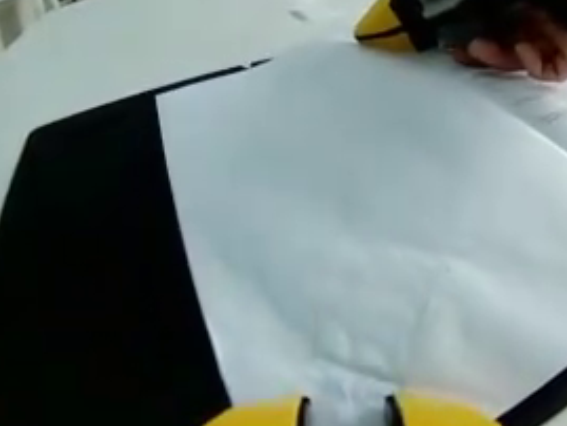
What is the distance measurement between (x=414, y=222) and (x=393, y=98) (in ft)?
0.362

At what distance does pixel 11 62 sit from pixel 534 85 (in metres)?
0.645

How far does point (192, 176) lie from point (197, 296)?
0.266 feet

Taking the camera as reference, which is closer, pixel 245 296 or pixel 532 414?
pixel 532 414

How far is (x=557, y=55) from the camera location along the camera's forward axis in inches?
8.92

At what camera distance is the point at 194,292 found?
0.168m

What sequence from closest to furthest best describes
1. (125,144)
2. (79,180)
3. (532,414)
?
(532,414) → (79,180) → (125,144)

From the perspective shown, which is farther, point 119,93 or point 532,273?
point 119,93

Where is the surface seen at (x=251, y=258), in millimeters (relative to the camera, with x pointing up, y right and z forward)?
(-18, -13, 175)

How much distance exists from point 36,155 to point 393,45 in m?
0.274

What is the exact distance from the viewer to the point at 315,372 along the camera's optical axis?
0.133 m

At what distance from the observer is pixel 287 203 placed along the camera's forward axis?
19.8cm

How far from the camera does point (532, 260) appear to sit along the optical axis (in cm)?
14.8

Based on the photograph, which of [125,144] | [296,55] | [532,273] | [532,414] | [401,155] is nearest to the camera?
[532,414]

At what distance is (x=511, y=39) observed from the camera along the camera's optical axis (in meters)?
0.246

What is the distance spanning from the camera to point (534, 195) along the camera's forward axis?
0.172 m

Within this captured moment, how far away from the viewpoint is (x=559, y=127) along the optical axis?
0.206 m

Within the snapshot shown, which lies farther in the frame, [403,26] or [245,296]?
[403,26]

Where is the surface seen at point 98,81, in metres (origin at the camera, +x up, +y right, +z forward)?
(0.119, -0.176, 0.377)

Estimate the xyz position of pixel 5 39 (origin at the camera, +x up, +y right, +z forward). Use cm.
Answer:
(105.1, -180.7, 225.6)

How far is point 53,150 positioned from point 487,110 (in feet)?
0.931

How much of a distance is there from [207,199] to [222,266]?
4.7cm

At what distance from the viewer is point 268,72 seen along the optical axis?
320mm
